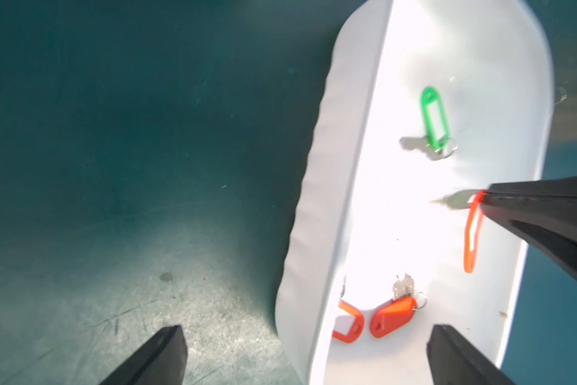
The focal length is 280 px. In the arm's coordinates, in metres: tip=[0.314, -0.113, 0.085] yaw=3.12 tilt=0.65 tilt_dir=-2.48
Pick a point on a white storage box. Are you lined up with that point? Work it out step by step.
White storage box: at (447, 29)
Going straight down, the gripper lands at: (240, 252)
Gap right in the picture ≈ 0.120 m
Gap up in the picture ≈ 0.123 m
Picture right, in the arm's axes = (cos(yaw), sin(yaw)) = (cos(3.12), sin(3.12)) = (-1.000, 0.022)
Picture up, in the arm's axes = (-sin(yaw), cos(yaw)) = (-0.022, -1.000)
Move = gap right × picture right + gap up × picture up = 0.120 × (-1.000, 0.022) + 0.123 × (-0.022, -1.000) = (-0.123, -0.120) m
Target = tip + move = (0.314, -0.113) + (-0.123, -0.120) = (0.191, -0.233) m
Length of the move = √((-0.123)² + (-0.120)²) = 0.172 m
Lined up (within 0.02 m)? 0.172 ≥ 0.02, so no
